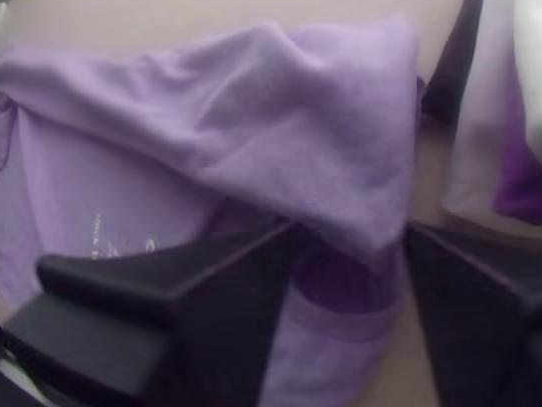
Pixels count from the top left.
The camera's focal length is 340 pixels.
Question: Depth to the spot at (493,12), please.
Answer: about 10.4 centimeters

Question: What depth would a depth sensor at the camera report for the spot at (473,30)?
Answer: about 12.4 centimeters

Question: What's the spatial distance between the spot at (473,30) and the spot at (279,348)?
Answer: about 18.5 centimeters

Question: How far back from the lens is the spot at (416,255)?
Answer: about 9.8 centimeters

